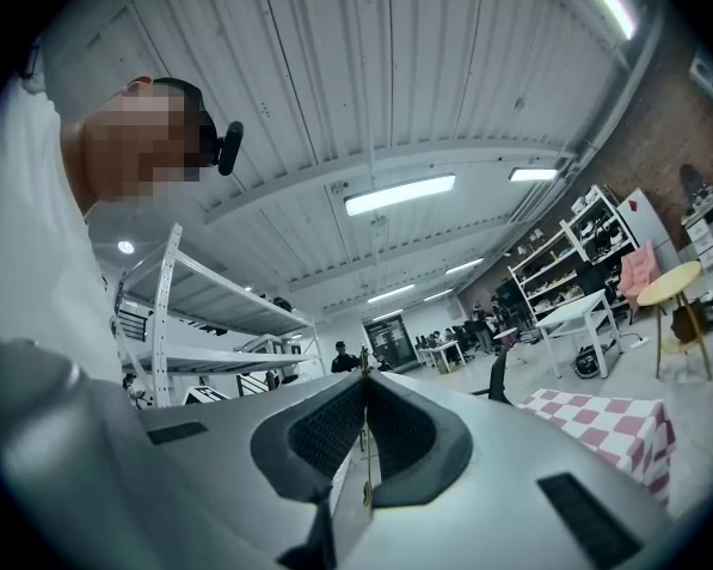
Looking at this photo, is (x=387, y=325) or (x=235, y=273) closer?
(x=235, y=273)

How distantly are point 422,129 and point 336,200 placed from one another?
1.168m

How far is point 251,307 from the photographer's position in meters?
1.355

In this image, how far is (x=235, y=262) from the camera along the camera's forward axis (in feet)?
7.555

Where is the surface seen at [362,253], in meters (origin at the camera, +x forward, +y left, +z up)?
(3.165, -0.103, 0.549)

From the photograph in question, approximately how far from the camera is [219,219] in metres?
1.449

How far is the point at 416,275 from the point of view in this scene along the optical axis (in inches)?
180.24

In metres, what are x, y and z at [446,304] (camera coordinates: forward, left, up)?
(4.818, -2.555, -0.551)

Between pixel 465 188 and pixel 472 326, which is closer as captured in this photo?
pixel 465 188

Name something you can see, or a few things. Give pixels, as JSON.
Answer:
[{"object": "spoon", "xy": [367, 494]}]

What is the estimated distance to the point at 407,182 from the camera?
61.58 inches

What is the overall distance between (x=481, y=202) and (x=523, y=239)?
90.94 inches

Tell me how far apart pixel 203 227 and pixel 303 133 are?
4.211ft

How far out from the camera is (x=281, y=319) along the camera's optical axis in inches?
70.92

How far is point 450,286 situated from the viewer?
182.00 inches

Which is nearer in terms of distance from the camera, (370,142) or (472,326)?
(370,142)

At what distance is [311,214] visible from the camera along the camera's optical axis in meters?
2.043

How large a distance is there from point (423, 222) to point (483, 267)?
9.779 ft
